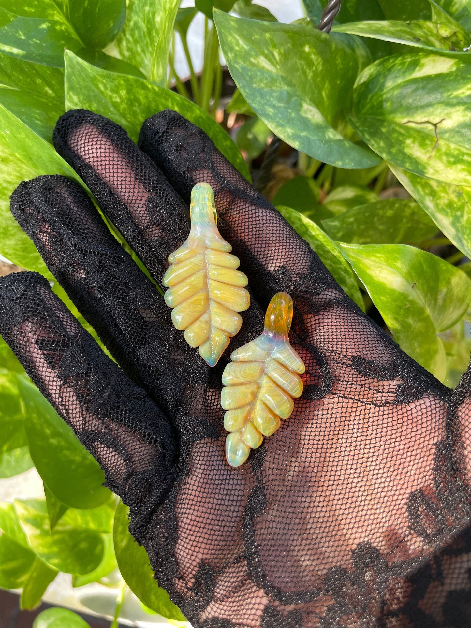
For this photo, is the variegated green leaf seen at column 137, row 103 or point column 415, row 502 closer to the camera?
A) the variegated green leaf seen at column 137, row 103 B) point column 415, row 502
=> B) point column 415, row 502
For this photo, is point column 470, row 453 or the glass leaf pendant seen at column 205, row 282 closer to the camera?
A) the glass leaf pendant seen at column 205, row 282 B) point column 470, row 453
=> B) point column 470, row 453
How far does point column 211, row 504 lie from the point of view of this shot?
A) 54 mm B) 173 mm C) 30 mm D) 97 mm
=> B) 173 mm
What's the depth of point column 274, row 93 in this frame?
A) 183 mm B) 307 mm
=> A) 183 mm
